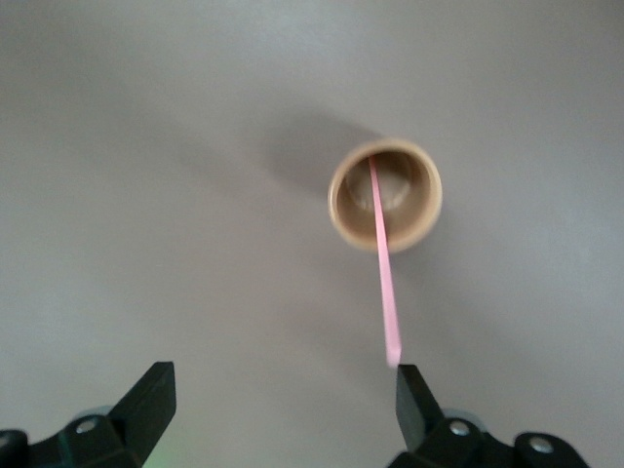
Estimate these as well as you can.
Depth estimate for the point at column 44, row 453, please. I need it in centimeters.
Answer:
10 cm
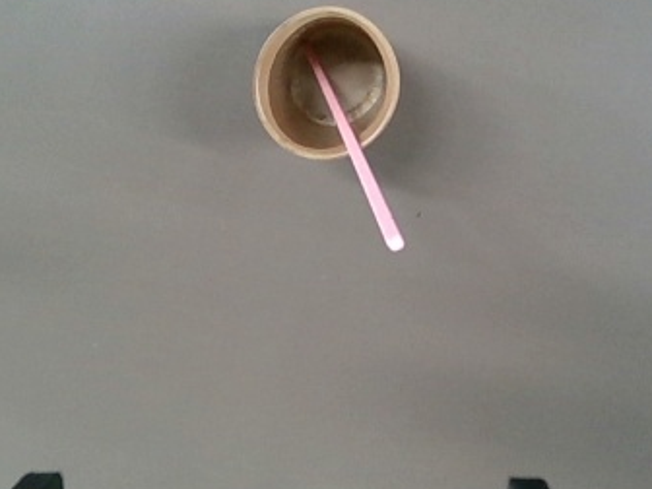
Depth estimate for the point at column 78, row 235, please. I need it in centimeters.
Answer:
57 cm
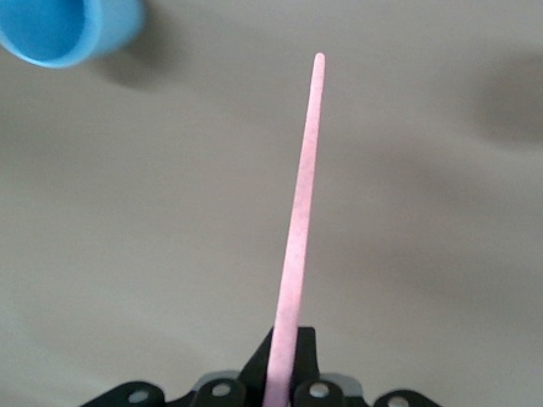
Depth estimate for the point at column 164, row 228, please. I need it in centimeters.
Answer:
50 cm
